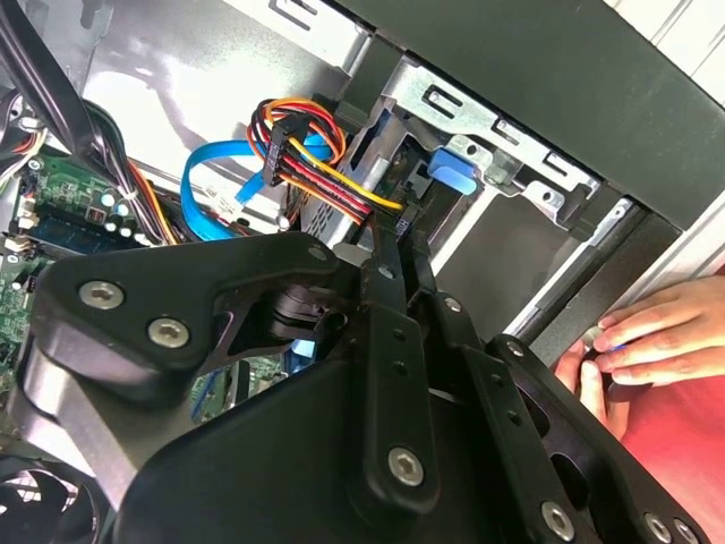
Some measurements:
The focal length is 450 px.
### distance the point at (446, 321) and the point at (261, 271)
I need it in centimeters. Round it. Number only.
5

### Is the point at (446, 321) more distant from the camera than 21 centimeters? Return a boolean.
False

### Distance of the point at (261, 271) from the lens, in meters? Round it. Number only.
0.10

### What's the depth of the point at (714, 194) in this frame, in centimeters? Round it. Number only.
15

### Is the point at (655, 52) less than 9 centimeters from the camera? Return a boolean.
False

